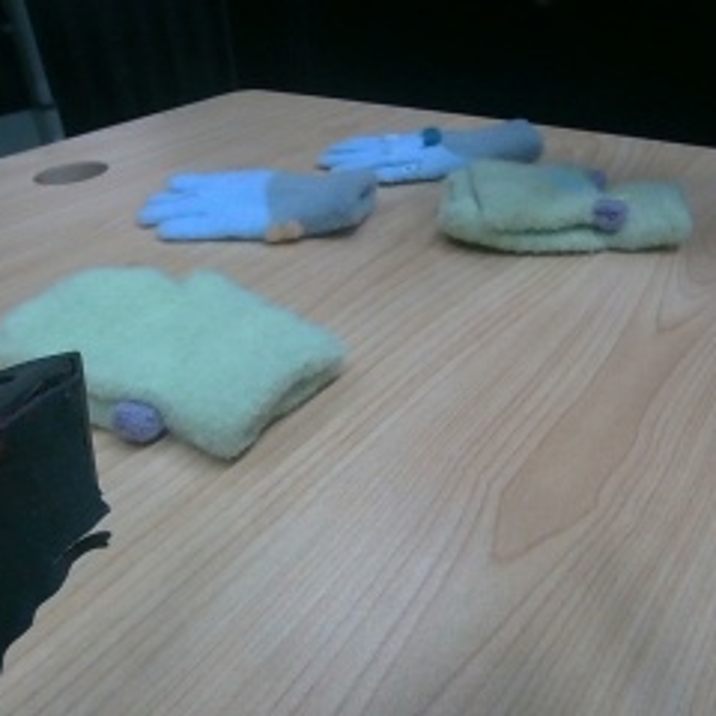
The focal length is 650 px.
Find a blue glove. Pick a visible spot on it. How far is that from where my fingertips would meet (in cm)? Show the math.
Where the fingertips would meet: pixel (407, 395), depth ≈ 11.2 cm
Blue glove: pixel (255, 204), depth ≈ 34.0 cm
Forward = object depth − fingertip depth = 34.0 − 11.2 = 22.8 cm
Right of the fingertips ≈ -5.8 cm
Down from the fingertips ≈ -8.7 cm
Distance = √(forward² + right² + down²) = √(22.8² + (-5.8)² + (-8.7)²) = 25.1 cm
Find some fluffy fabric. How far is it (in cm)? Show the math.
Pixel: (192, 350)
Edges: (13, 313), (314, 390)
Size in pixels = √((314 − 13)² + (390 − 313)²) = 311 px
Physical size ≈ 10.8 cm
Depth = focal length × physical size / size in pixels = 650 × 10.8 / 311 = 22.6 cm
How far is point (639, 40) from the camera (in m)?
0.480
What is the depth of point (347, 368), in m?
0.230
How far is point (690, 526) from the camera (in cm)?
16.4
